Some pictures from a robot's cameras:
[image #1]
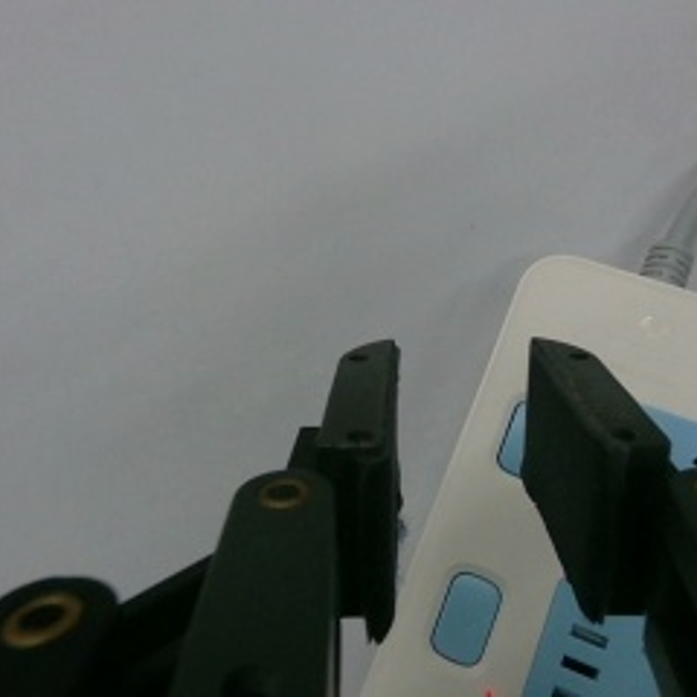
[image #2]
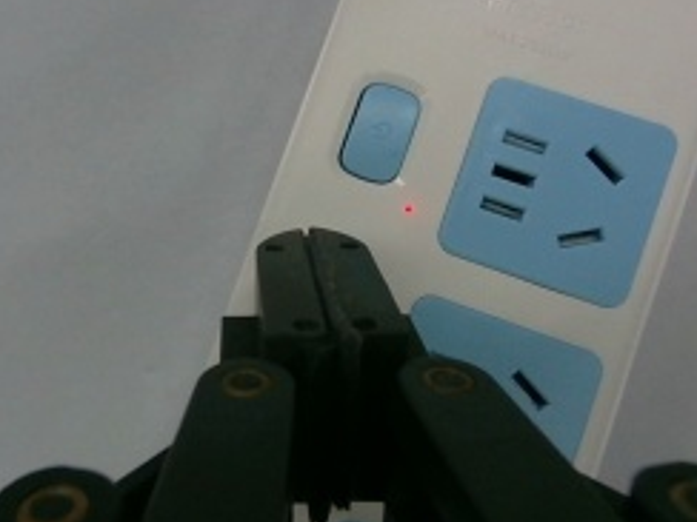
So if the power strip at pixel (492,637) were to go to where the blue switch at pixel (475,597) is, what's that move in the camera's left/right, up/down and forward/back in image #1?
Left: 0.1 inches, up: 0.3 inches, forward: 0.1 inches
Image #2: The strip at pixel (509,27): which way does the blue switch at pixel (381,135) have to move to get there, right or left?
Right
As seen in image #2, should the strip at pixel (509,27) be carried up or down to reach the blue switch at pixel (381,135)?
Down
